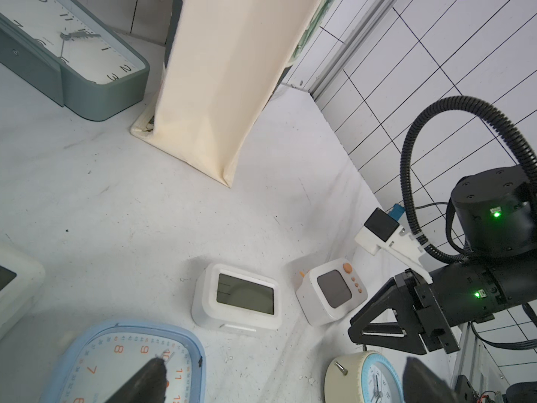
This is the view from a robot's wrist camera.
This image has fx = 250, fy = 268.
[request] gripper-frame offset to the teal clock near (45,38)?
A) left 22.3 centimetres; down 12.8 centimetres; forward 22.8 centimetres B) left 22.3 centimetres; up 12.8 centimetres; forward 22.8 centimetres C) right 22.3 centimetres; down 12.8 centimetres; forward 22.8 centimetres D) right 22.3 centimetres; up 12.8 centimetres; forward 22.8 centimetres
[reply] B)
